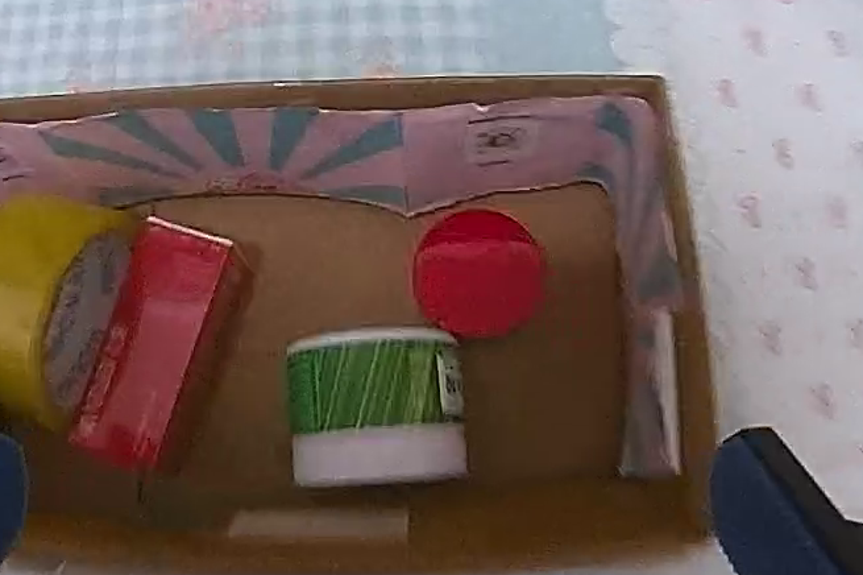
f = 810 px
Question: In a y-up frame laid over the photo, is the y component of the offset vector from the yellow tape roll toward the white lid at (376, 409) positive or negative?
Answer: negative

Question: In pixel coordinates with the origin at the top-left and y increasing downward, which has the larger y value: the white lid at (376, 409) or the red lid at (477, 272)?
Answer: the white lid

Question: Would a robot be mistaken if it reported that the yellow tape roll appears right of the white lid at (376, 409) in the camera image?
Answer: yes

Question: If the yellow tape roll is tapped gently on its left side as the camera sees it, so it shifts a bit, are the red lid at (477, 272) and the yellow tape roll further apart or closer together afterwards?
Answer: closer together

